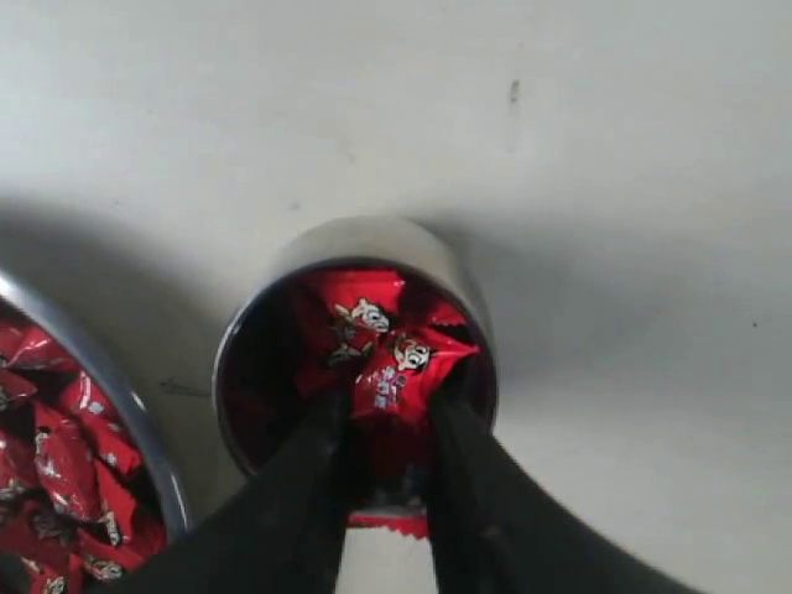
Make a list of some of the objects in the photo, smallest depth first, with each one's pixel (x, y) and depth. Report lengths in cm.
1. metal bowl: [250, 359], 15.0 cm
2. metal bowl: [42, 312], 18.1 cm

